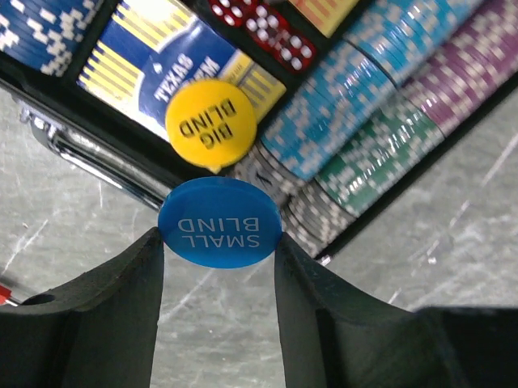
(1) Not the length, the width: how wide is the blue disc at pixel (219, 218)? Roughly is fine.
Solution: about 48 mm
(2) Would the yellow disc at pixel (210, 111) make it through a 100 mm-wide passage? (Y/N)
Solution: Y
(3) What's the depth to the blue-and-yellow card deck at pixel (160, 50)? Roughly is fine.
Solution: about 177 mm
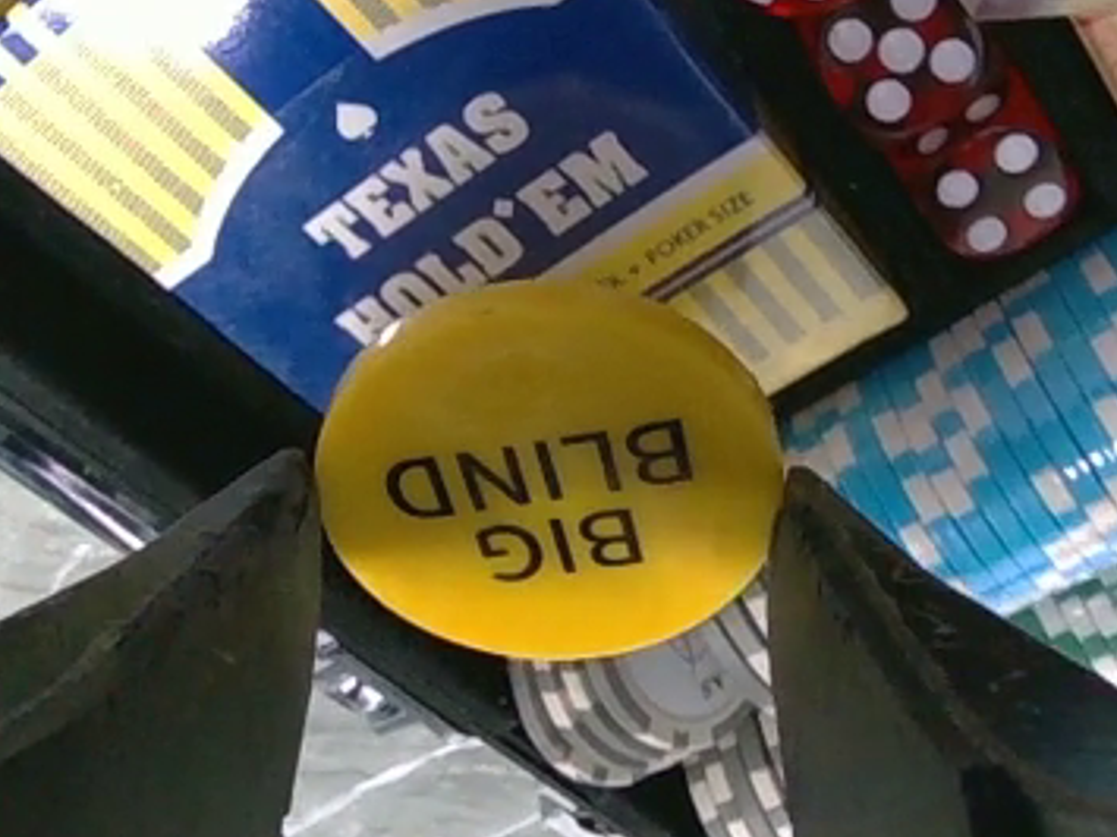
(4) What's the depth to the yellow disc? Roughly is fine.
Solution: about 140 mm
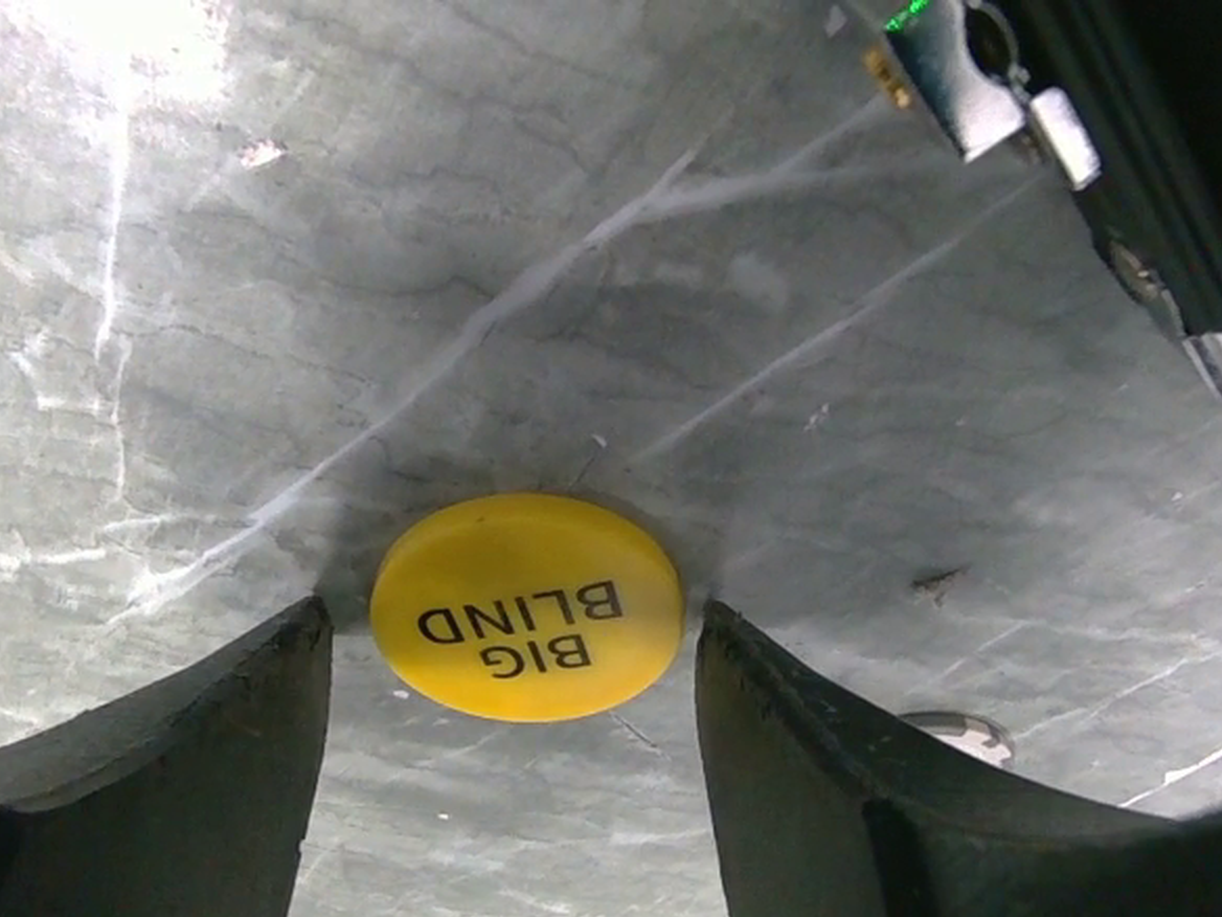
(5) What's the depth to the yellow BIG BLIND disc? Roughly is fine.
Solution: about 142 mm
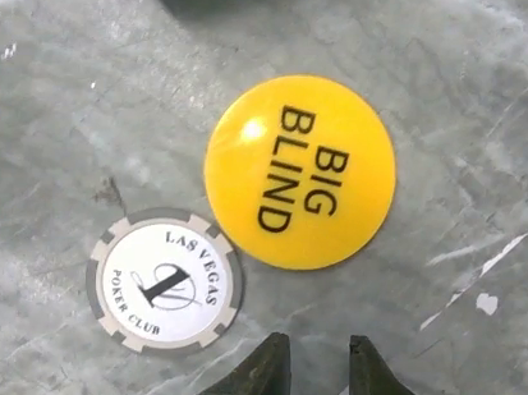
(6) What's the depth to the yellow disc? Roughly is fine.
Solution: about 145 mm
